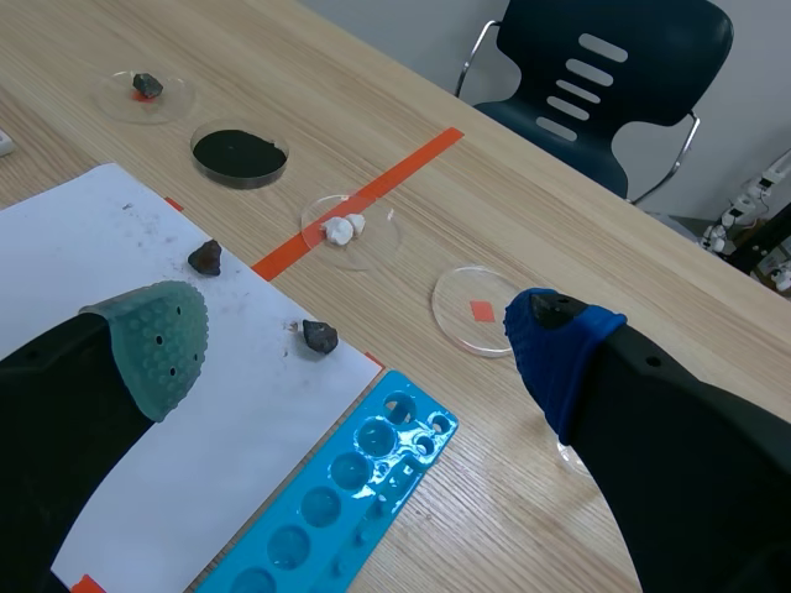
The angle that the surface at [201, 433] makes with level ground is 1°.
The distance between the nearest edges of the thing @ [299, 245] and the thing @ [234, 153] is 5.6 cm.
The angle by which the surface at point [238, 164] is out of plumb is 88°.
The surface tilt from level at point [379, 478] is 10°.
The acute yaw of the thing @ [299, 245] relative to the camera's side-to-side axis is 54°.
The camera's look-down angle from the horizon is 51°.
